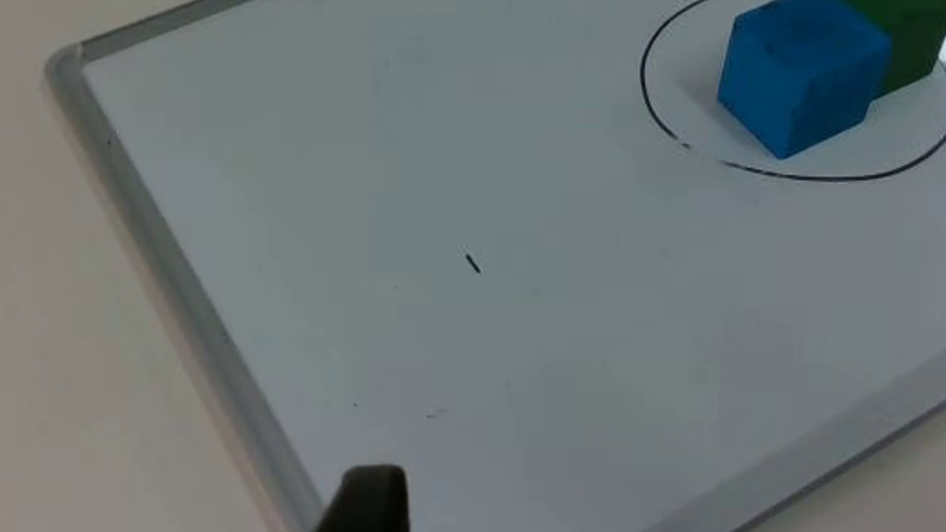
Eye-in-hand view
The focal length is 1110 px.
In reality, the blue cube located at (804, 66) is 8 cm wide.
